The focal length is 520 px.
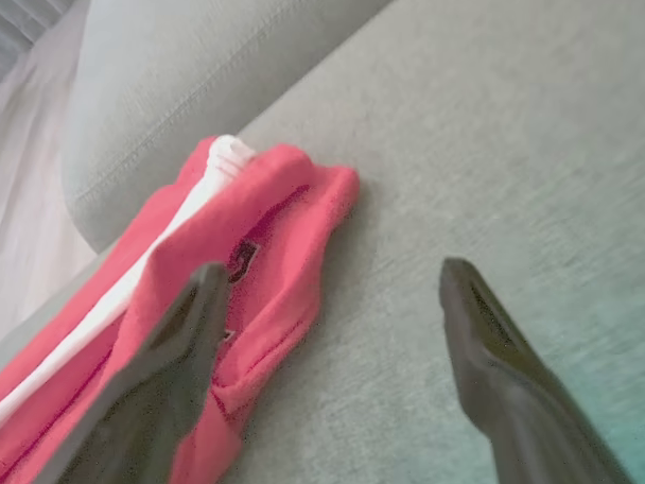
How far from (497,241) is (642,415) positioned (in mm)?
56

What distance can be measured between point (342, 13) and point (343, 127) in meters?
0.26

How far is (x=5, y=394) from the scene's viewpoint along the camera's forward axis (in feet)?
0.78

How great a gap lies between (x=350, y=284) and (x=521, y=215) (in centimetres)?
5.6

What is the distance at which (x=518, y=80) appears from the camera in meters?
0.17

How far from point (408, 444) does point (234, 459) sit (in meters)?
0.06

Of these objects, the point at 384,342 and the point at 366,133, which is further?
the point at 366,133

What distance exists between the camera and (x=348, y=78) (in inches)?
9.63

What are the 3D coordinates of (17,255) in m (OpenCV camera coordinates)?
(-0.916, 0.040, 1.571)

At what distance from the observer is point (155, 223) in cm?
24.6

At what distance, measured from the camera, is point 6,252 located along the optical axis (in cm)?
164.4

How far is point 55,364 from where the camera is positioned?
21.5 cm

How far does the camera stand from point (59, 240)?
1.42 meters

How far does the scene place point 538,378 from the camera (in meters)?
0.08

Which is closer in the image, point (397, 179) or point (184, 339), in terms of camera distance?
point (184, 339)

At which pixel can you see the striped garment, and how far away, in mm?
(262,236), 189 mm

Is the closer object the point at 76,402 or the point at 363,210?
the point at 363,210

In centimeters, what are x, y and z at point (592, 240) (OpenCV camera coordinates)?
(6.7, 0.0, 12.9)
